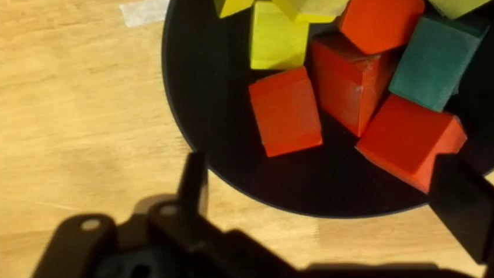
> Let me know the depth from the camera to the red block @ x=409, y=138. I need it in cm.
21.3 centimeters or so.
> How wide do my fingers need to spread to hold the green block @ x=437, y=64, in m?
Maybe 0.028 meters.
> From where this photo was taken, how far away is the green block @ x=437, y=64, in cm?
I'd say 20.0 centimeters.
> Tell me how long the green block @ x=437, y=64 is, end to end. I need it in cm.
Approximately 4.2 centimeters.
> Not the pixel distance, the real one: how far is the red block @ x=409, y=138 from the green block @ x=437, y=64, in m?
Roughly 0.038 meters.
